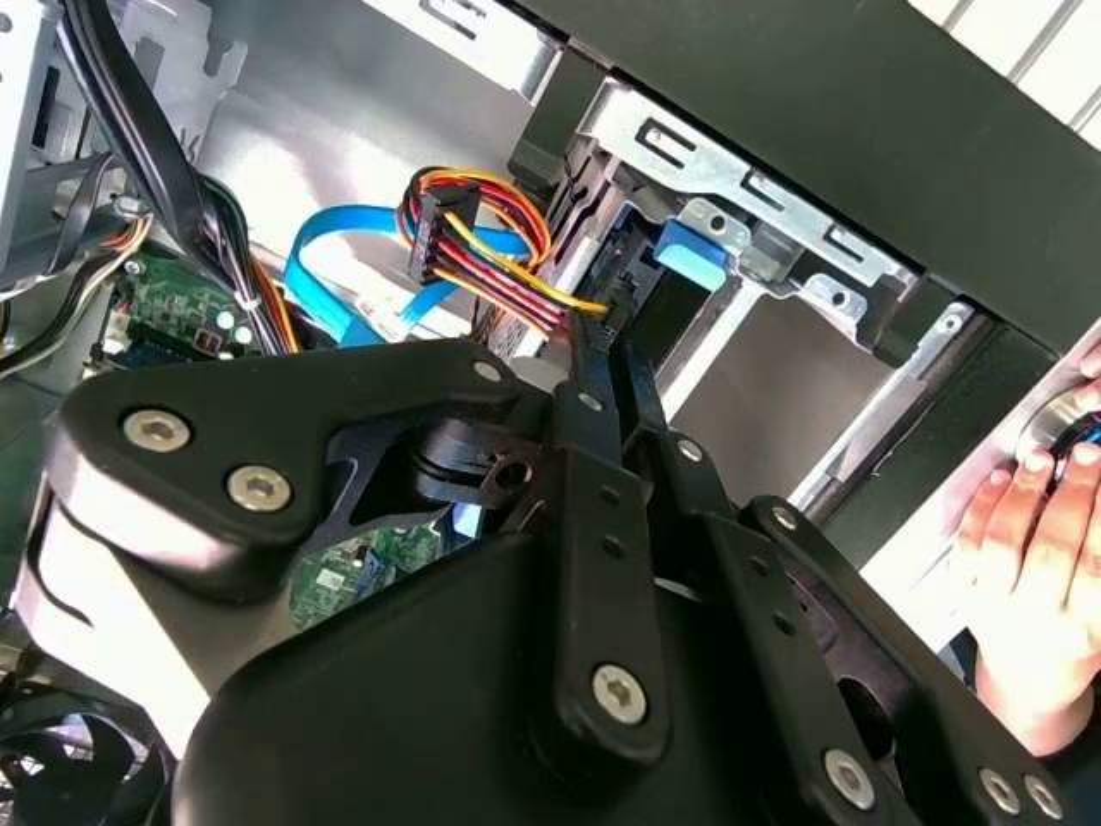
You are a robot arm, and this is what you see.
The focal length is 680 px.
What is the maximum extent of the blue bracket in centimeters?
=> 1.7
